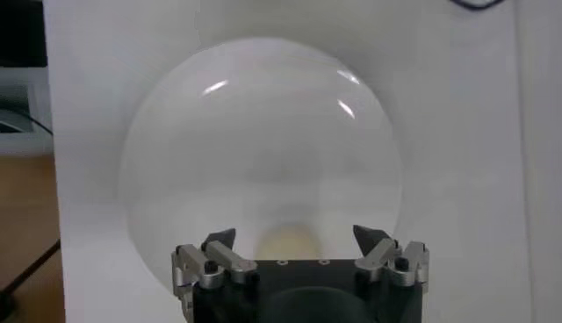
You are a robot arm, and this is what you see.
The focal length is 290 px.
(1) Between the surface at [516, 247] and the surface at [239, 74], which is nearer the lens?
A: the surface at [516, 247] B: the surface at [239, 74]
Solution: B
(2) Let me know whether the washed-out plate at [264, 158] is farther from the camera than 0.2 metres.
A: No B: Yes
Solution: B
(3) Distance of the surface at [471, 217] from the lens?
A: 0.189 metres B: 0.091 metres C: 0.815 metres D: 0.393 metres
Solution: D
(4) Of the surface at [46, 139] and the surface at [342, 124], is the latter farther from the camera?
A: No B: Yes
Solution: A
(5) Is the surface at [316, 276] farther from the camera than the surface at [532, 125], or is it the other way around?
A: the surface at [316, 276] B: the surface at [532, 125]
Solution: B
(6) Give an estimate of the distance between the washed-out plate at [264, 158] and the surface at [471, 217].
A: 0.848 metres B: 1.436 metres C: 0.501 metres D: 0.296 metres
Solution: D
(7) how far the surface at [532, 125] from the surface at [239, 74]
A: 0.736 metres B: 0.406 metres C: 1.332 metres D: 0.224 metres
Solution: B
